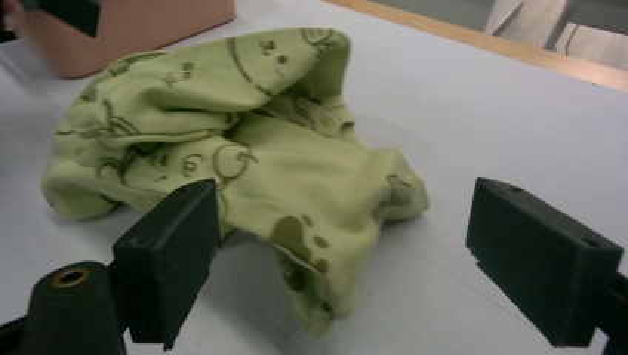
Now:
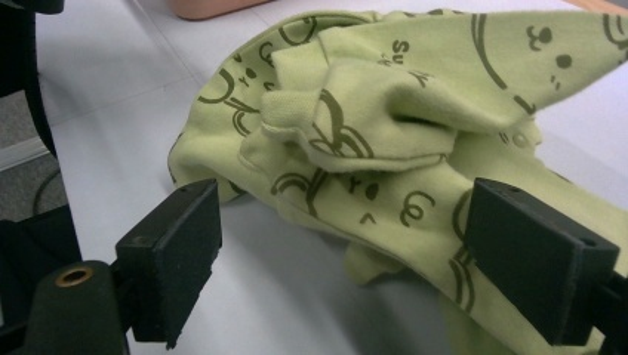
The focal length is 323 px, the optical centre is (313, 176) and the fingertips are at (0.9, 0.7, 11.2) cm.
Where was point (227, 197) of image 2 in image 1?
[103, 210]
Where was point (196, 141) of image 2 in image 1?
[61, 166]
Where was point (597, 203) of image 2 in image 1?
[351, 147]
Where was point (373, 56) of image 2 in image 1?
[162, 75]
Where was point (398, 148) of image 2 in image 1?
[161, 126]
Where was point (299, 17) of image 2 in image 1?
[125, 59]
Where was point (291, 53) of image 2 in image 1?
[110, 85]
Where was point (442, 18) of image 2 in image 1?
[210, 44]
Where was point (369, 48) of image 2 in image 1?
[161, 70]
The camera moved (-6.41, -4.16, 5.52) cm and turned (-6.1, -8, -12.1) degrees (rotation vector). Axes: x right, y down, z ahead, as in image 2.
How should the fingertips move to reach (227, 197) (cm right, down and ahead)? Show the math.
Same point in image 1: (103, 210)
Lens distortion: small
With the camera's turn undone = (103, 210) rotated by (6.1, 8, 12.1) degrees = (163, 138)
Parallax in x = 163 − 227 = -64 px
Pixels from centre = 163 − 313 = -150 px
Depth = (focal length × move right − pixels from centre × move ahead) ÷ parallax = (323 × (-6.41) − (-150) × 5.52) ÷ (-64) = (-2070.43 − (-828)) ÷ (-64) = -1242.43 ÷ (-64) = 19.4 cm
Right of the camera = (x − centre x) × depth ÷ focal length = (227 − 313) × 19.4 ÷ 323 = -5.2 cm
Down from the camera = (y − centre y) × depth ÷ focal length = (197 − 176) × 19.4 ÷ 323 = 1.3 cm
From the fingertips = (right, down, depth) − fingertips = (-5.2, 1.3, 19.4) − (0.9, 0.7, 11.2) = (-6.1, 0.6, 8.2) cm
If I closed now, would that point be between the fingertips? no
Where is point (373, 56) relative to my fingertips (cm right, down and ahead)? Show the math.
Same point in image 1: (162, 75)
Lens distortion: small
With the camera's turn undone = (162, 75) rotated by (6.1, 8, 12.1) degrees = (236, 17)
Parallax in x = 236 − 373 = -137 px
Pixels from centre = 236 − 313 = -77 px
Depth = (focal length × move right − pixels from centre × move ahead) ÷ parallax = (323 × (-6.41) − (-77) × 5.52) ÷ (-137) = (-2070.43 − (-425.04)) ÷ (-137) = -1645.39 ÷ (-137) = 12.0 cm
Right of the camera = (x − centre x) × depth ÷ focal length = (373 − 313) × 12.0 ÷ 323 = 2.2 cm
Down from the camera = (y − centre y) × depth ÷ focal length = (56 − 176) × 12.0 ÷ 323 = -4.5 cm
From the fingertips = (right, down, depth) − fingertips = (2.2, -4.5, 12.0) − (0.9, 0.7, 11.2) = (1.3, -5.2, 0.8) cm
If I closed now, would that point be between the fingertips? no
